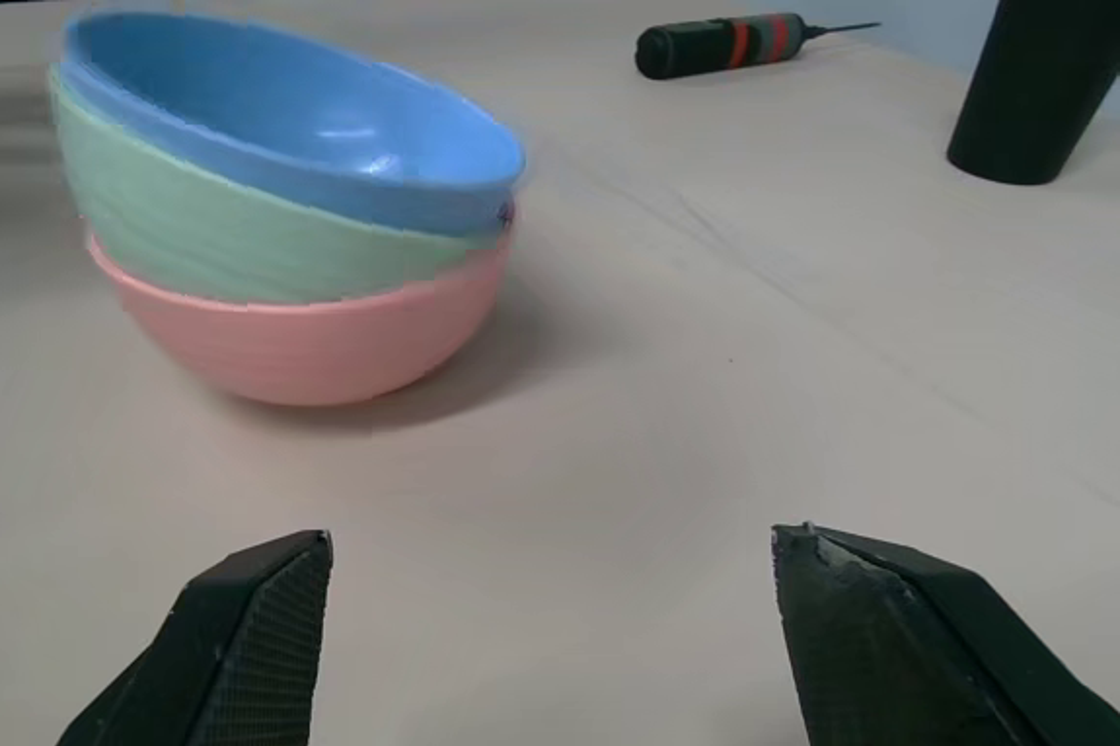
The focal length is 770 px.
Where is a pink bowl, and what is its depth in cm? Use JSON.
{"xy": [304, 332], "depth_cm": 20.2}
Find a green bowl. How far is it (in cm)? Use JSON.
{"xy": [224, 224], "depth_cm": 18.5}
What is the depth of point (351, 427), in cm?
25.3
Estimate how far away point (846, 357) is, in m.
0.298
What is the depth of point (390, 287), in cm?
20.2
